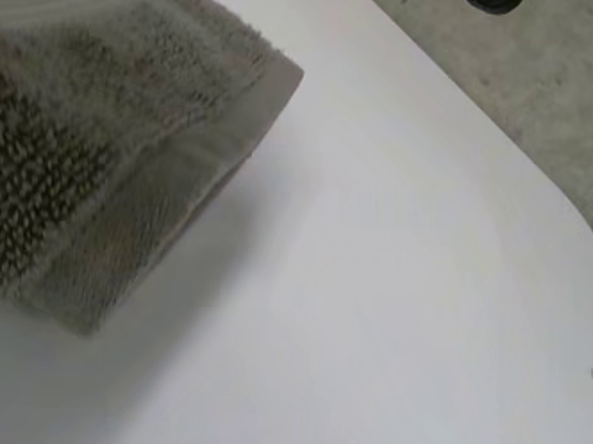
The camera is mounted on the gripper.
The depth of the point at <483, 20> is 58cm.
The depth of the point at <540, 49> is 59cm.
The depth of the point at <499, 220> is 45cm.
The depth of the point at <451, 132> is 51cm.
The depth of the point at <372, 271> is 29cm.
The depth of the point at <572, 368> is 39cm.
